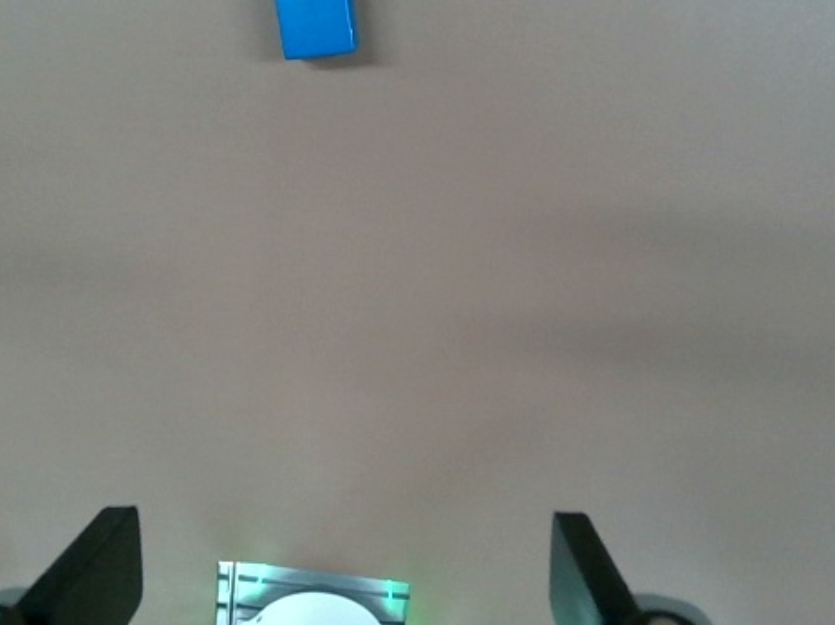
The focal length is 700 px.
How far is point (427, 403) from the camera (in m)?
0.64
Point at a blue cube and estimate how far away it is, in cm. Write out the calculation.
Location: (317, 13)
Endpoints: (278, 23), (353, 14)
Apparent size = sqrt((353 - 278)**2 + (23 - 14)**2) = 76 px
Actual size ~ 5.2 cm
Distance = focal length * actual size / apparent size = 700 * 5.2 / 76 = 47.9 cm
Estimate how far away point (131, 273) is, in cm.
59.6
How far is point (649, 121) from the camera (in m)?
0.55
